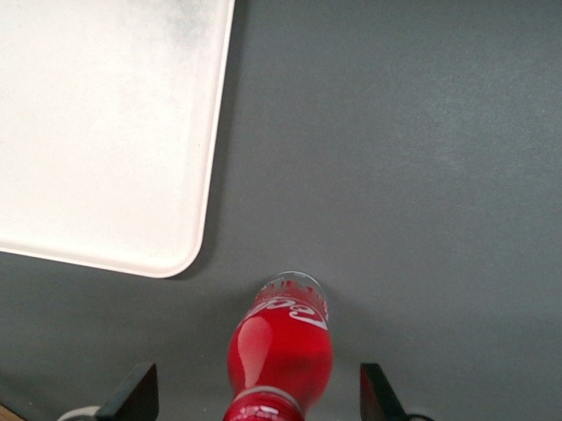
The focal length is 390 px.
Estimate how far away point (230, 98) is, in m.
0.286
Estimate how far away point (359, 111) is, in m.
0.281
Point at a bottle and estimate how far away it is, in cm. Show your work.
Location: (281, 344)
Endpoints: (228, 373), (326, 385)
Apparent size = sqrt((326 - 228)^2 + (385 - 373)^2) = 99 px
Real size ≈ 4.5 cm
Distance = focal length * real size / apparent size = 390 * 4.5 / 99 = 17.7 cm
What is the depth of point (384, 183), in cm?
28.5
